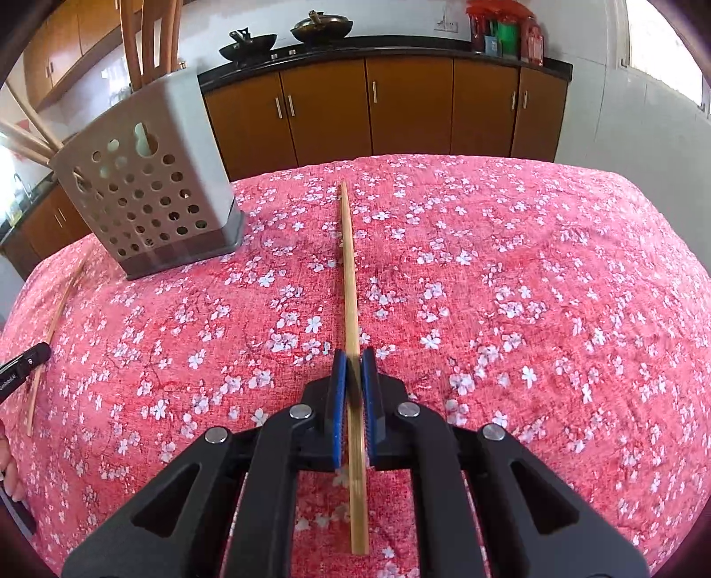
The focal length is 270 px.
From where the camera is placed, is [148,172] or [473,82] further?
[473,82]

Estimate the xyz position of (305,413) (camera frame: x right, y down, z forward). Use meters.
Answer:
(-0.015, 0.037, 0.074)

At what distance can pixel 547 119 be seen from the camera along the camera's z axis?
103.4 centimetres

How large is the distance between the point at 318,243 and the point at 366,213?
0.05m

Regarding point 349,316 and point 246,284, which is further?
point 246,284

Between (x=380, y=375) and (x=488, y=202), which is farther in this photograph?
(x=488, y=202)

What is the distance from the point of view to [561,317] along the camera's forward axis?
0.13m

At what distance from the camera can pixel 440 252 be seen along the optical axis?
175 mm

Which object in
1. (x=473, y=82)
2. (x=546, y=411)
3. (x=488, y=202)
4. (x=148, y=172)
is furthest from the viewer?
(x=473, y=82)

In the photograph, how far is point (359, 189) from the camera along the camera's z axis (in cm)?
23.7

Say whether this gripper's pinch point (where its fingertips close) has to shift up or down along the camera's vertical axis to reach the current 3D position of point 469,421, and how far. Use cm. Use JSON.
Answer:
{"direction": "down", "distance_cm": 2.1}

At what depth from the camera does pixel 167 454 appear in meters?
0.10

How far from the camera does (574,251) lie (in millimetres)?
167

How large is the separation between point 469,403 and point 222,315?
0.14 m

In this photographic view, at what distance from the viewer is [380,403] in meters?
0.08

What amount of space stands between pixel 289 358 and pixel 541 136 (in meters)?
1.74

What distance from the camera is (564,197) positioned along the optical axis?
0.22m

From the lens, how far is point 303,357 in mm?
133

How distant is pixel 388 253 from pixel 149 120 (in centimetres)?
17.8

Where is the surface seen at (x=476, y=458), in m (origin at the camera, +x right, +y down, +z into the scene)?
(0.033, 0.046, 0.059)

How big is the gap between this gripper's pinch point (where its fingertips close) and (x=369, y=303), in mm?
37

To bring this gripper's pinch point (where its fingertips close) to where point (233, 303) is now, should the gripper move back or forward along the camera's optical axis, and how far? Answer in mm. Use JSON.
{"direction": "forward", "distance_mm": 31}

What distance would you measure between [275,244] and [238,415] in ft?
0.41

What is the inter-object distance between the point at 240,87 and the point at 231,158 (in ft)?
1.23

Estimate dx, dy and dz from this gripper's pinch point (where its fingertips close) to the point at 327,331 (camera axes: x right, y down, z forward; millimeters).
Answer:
(-16, -14, 13)

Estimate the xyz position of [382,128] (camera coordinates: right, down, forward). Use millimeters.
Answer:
(132, -761, 1144)

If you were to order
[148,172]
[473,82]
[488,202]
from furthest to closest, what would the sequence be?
1. [473,82]
2. [488,202]
3. [148,172]
